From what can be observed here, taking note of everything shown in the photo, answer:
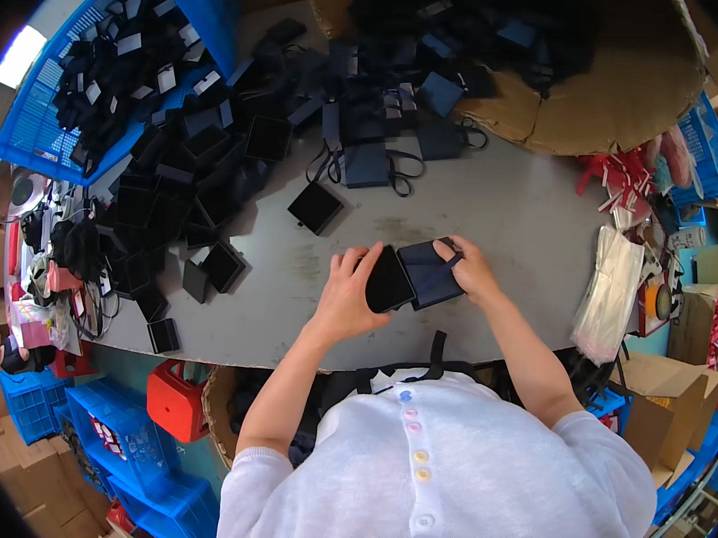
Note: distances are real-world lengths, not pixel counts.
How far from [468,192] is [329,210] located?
12.45 inches

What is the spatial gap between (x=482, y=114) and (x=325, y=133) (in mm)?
399

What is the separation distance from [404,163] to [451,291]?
34.2 centimetres

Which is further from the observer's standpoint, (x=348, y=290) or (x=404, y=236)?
(x=404, y=236)

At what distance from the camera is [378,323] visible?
376mm

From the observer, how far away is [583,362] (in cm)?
60.0

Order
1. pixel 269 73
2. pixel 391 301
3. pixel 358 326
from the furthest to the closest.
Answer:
1. pixel 269 73
2. pixel 391 301
3. pixel 358 326

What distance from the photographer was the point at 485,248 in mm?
583

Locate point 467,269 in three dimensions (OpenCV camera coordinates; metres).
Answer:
(0.156, 0.001, 0.379)

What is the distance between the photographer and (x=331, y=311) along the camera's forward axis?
36.0 centimetres

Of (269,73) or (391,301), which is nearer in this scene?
(391,301)

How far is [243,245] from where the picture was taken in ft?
2.03

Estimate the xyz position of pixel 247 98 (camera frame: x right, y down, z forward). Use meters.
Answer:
(-0.275, -0.412, 0.543)

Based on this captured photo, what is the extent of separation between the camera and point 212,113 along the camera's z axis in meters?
0.54

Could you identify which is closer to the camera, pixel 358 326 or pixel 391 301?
pixel 358 326

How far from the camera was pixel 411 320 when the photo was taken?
0.58m

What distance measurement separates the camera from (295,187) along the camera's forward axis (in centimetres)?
61.0

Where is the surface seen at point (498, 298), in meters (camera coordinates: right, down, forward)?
(0.197, 0.042, 0.356)

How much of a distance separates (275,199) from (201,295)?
28.9 centimetres

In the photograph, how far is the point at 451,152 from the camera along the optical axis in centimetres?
59.0

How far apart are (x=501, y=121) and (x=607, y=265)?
48.2cm

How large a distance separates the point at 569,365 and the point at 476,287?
0.52 metres

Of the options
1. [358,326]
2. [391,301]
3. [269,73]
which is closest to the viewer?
[358,326]
